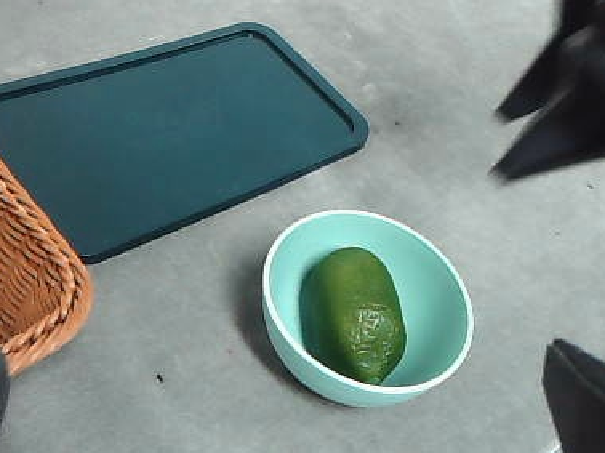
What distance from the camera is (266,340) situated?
438 millimetres

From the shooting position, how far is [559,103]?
35.5 cm

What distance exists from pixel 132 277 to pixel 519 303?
0.260 metres

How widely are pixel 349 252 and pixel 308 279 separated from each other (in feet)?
0.101

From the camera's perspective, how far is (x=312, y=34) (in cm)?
65.0

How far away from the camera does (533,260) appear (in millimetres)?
535

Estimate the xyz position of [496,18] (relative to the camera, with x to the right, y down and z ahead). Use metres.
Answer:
(0.199, -0.214, 0.745)

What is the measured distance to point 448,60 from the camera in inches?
26.57

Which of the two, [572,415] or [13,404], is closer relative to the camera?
[572,415]

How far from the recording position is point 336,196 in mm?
527

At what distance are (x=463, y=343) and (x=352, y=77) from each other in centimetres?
29.7

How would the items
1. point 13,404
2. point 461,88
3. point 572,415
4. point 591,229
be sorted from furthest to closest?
point 461,88 > point 591,229 > point 13,404 > point 572,415

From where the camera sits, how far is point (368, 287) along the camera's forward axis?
0.419 meters

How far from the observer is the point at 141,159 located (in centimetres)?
49.8

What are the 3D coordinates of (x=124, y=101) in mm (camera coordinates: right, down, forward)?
(-132, -92, 530)

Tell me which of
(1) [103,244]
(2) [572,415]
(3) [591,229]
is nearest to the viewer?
(2) [572,415]

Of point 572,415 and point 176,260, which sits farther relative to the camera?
point 176,260

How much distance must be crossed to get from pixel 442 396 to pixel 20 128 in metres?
0.326

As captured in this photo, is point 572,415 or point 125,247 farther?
point 125,247

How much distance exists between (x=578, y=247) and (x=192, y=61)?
33.1cm

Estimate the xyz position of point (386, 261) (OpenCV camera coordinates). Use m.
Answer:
(0.052, 0.022, 0.456)

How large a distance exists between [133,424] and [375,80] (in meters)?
0.368

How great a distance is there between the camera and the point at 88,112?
1.685 feet
